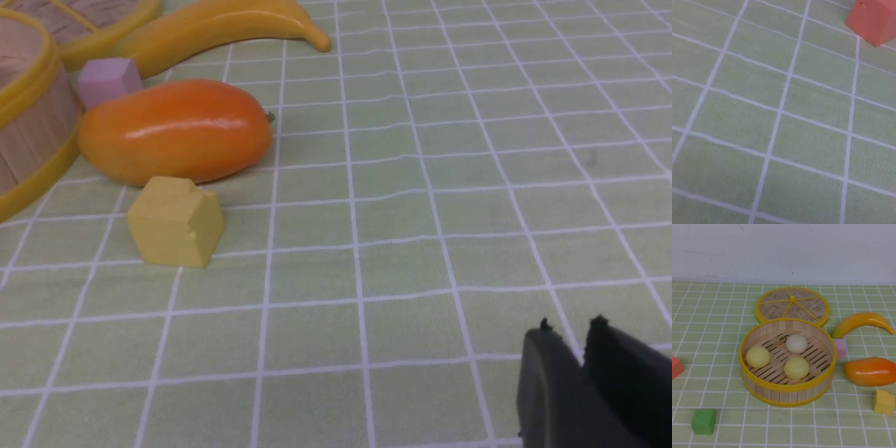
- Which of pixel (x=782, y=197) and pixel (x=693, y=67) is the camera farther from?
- pixel (x=693, y=67)
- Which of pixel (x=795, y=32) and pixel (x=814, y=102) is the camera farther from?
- pixel (x=795, y=32)
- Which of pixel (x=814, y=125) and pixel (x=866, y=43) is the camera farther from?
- pixel (x=866, y=43)
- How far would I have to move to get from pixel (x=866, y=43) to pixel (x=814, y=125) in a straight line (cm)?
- 11.7 centimeters
